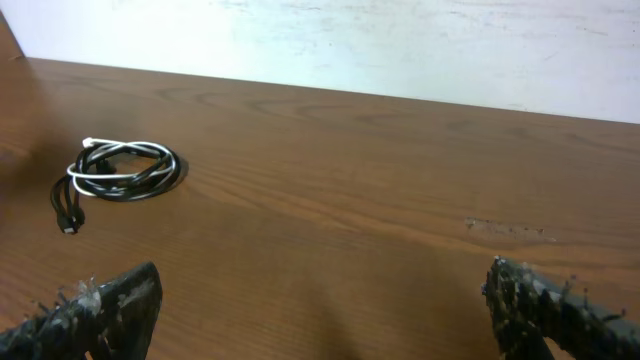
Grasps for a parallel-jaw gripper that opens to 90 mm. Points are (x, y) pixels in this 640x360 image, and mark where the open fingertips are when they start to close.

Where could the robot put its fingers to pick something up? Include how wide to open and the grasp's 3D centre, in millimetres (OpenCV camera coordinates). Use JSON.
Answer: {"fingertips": [[81, 199], [131, 155]], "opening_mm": 89, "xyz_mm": [-249, -4, 385]}

